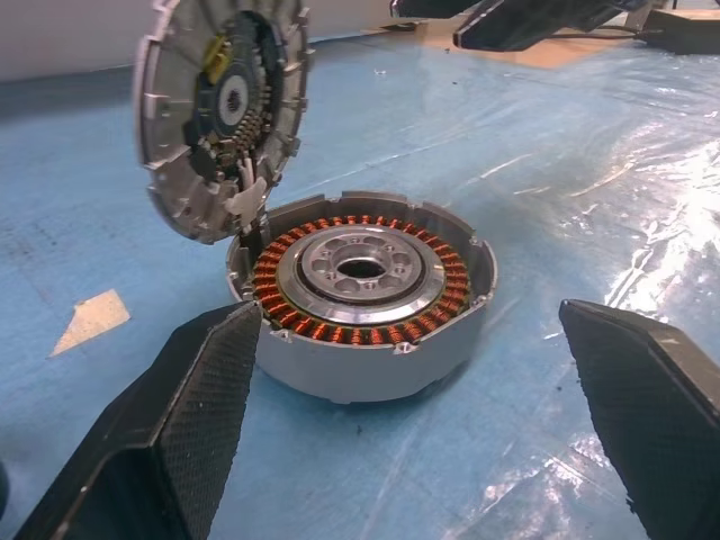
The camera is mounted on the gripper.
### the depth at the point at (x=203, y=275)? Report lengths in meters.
From where the picture was taken, the point at (x=203, y=275) is about 0.205 m away.

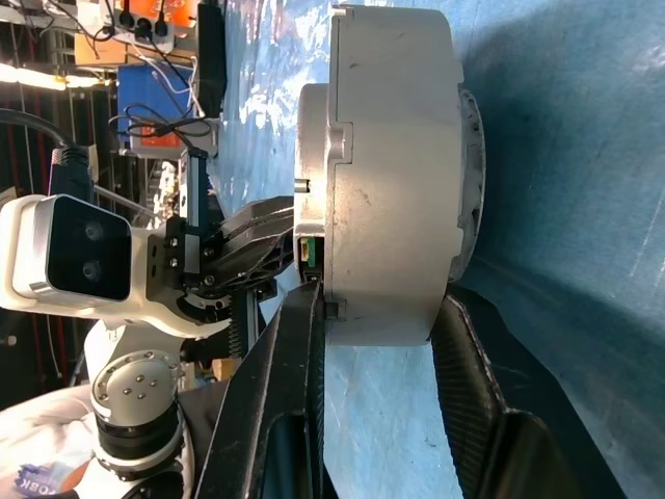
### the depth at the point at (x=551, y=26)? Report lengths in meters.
From where the picture was taken, the point at (x=551, y=26) is about 0.097 m away.

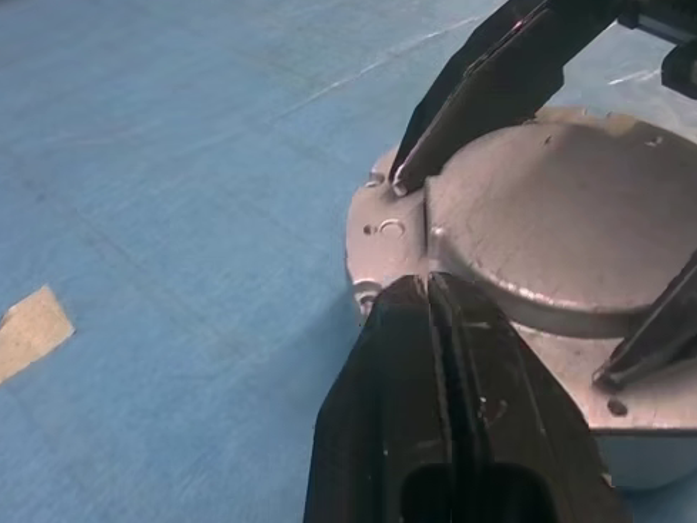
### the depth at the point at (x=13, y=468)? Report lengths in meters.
From where the picture was taken, the point at (x=13, y=468) is about 0.133 m away.

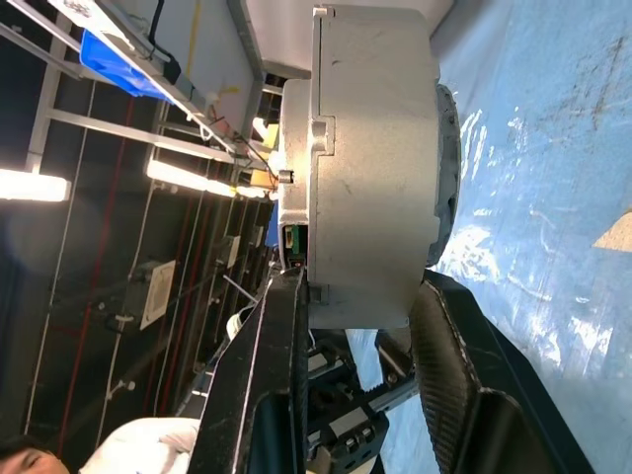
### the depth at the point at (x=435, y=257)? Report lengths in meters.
From where the picture was taken, the point at (x=435, y=257) is about 0.097 m away.

